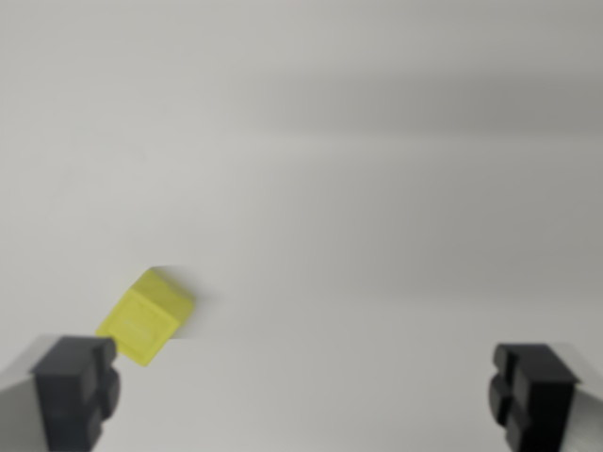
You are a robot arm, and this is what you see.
(1) Jaw opening for the yellow cube located at (146, 315) in m? Round it.
Solution: 0.05 m
(2) Let me know the length of the yellow cube located at (146, 315). (Unit: m) Round it.
Solution: 0.08 m
